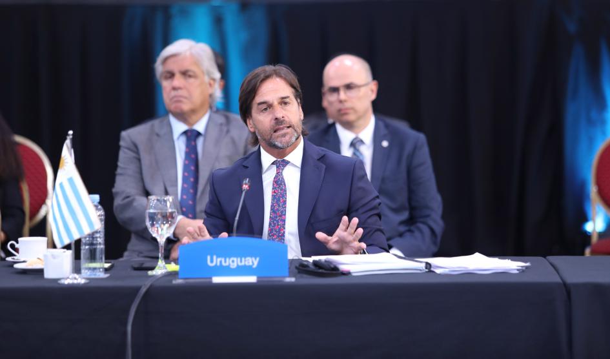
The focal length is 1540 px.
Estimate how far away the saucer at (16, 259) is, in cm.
558.8
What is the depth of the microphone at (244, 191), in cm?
497.3
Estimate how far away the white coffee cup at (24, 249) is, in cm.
558.2
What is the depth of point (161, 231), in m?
5.047
